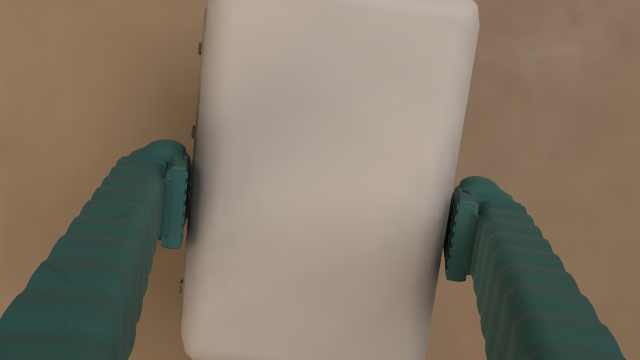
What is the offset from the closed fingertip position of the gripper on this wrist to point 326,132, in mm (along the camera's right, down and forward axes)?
(3, -34, -43)

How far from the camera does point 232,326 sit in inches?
10.88

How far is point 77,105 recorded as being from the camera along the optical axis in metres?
0.395

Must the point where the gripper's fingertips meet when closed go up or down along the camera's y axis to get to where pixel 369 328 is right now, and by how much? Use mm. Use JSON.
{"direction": "down", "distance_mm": 55}

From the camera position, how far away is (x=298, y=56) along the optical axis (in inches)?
9.97

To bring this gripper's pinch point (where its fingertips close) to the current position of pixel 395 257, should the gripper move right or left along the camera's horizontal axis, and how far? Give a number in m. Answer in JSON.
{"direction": "right", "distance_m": 0.034}

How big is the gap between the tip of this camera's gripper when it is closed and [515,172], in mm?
167

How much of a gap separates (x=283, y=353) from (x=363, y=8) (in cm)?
15.8

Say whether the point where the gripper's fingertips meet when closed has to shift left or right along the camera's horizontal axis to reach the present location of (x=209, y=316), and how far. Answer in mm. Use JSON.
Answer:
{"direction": "left", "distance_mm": 50}

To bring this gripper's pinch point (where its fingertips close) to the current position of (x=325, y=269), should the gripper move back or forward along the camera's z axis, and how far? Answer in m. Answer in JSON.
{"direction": "back", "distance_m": 0.032}

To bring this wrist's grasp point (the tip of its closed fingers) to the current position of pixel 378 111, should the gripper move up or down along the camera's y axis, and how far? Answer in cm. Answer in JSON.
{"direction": "up", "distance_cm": 4.2}

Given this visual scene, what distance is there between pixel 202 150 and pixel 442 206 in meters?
0.109

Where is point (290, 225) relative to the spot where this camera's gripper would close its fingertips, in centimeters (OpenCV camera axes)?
(-1.3, 0.7, -3.6)

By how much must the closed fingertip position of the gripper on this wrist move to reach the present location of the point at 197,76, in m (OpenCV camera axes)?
(-0.079, -0.080, 0.090)

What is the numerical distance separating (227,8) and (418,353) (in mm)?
177

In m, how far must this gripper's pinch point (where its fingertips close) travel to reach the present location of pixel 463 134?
0.143

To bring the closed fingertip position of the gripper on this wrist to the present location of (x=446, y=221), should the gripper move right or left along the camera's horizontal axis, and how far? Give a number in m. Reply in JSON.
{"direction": "right", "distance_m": 0.058}

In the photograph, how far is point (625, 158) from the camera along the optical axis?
15.88 inches

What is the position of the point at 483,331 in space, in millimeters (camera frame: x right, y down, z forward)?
(55, 51, 202)

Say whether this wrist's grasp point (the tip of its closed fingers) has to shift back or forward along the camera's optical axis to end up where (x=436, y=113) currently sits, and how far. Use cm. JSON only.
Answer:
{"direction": "back", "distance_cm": 4.5}
